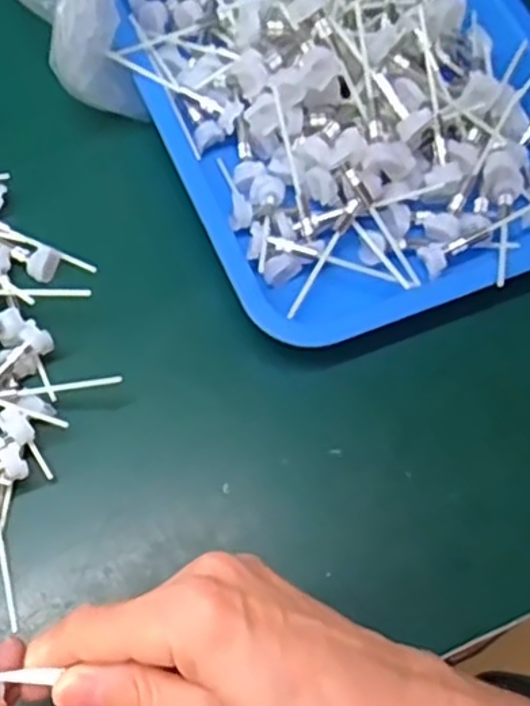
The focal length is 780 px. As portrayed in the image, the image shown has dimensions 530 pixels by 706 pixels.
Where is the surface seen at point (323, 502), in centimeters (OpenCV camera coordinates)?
(2.7, 7.3, 38.3)

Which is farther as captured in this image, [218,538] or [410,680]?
[218,538]

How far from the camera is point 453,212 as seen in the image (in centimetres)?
44.1

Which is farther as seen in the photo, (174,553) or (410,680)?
(174,553)

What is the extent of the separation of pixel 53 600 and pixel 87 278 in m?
0.172

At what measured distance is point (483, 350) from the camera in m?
0.432

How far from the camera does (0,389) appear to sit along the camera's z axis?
1.223 feet

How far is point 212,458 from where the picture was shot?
382mm

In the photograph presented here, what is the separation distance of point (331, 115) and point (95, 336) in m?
0.173

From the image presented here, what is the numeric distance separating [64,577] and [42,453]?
61 millimetres

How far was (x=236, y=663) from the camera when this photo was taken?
0.231 metres

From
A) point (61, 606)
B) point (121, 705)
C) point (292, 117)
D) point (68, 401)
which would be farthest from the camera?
point (292, 117)

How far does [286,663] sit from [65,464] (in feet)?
0.570

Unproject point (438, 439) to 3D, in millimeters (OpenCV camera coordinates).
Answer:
(84, 45, 405)

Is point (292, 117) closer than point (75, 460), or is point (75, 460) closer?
point (75, 460)

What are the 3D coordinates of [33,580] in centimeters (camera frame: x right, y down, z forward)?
(-10.7, 10.6, 34.5)

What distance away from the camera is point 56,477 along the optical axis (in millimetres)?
364

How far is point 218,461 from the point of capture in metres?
0.382

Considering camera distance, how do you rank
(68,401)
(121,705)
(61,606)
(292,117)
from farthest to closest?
(292,117)
(68,401)
(61,606)
(121,705)

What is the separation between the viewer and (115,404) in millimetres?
384

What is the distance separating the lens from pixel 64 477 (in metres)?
0.365

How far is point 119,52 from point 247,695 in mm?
354

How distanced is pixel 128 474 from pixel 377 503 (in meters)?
0.122
